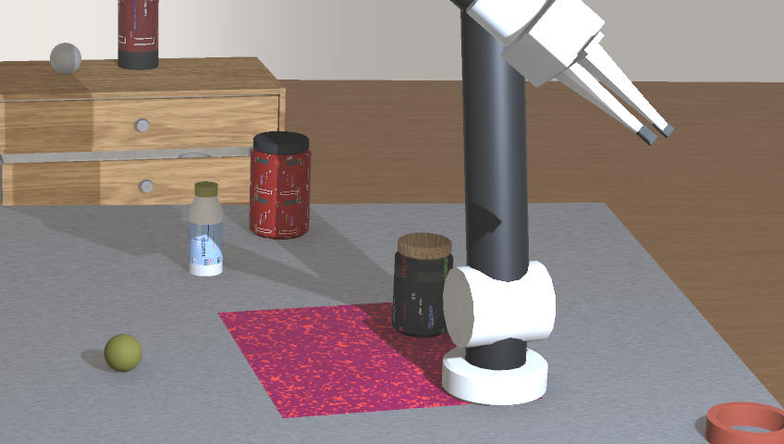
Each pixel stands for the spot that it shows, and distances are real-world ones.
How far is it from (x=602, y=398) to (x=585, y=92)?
498 mm

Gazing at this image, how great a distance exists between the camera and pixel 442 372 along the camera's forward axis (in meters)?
2.261

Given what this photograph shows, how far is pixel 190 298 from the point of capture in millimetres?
2522

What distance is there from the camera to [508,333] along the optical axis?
2208 mm

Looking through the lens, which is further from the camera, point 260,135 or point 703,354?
point 260,135

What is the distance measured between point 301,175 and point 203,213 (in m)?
0.211

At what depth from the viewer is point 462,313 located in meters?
2.212

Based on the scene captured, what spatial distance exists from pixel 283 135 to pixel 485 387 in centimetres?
69.1

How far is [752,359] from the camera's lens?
14.678 ft

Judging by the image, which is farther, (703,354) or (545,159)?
(545,159)

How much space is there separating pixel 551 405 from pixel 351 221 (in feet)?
2.326

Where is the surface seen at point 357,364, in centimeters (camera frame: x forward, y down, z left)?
(232.3, 16.5, 4.0)

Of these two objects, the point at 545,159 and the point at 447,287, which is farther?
the point at 545,159

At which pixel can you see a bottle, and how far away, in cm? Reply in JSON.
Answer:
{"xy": [205, 231], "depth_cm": 258.9}

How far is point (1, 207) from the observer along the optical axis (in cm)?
286.2

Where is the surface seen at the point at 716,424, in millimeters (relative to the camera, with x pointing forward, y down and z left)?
(2131, 214, -343)

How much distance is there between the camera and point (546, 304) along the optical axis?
2212mm

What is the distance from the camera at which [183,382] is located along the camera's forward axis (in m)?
2.250
